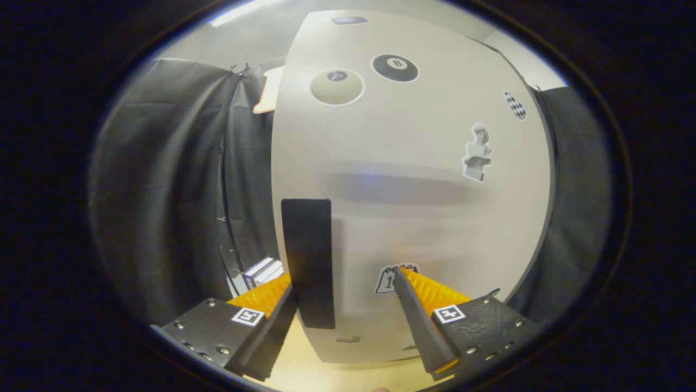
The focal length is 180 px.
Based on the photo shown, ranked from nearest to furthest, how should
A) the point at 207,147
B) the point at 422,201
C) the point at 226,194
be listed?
the point at 422,201 → the point at 207,147 → the point at 226,194

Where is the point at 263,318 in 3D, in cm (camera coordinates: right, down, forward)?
(-4.7, 6.9, 6.6)

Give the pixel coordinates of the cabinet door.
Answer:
(412, 179)

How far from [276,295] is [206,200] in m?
0.75

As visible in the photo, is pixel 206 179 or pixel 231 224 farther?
pixel 231 224

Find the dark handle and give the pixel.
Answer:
[308, 261]

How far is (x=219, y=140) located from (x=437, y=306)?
0.92 metres

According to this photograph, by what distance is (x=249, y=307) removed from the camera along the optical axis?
77 mm

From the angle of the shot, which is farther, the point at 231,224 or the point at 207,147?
the point at 231,224

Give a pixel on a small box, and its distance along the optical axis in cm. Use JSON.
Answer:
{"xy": [260, 269], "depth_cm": 46.5}

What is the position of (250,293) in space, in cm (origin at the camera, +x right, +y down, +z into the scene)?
(-7.1, 7.3, 9.4)

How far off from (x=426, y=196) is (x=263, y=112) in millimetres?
748

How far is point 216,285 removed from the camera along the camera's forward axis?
57.6 cm

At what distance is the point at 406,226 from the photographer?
5.78 inches

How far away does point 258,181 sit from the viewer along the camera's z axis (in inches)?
25.00

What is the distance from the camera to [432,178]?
0.14m

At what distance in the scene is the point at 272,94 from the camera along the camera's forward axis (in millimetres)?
565

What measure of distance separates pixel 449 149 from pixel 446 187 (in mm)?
39

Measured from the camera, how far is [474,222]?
0.15m

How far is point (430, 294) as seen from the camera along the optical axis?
99 mm
